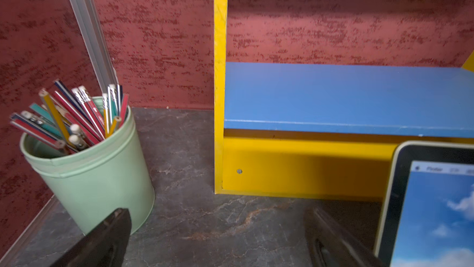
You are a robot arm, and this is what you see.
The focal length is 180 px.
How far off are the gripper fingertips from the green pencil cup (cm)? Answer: 15.7 centimeters
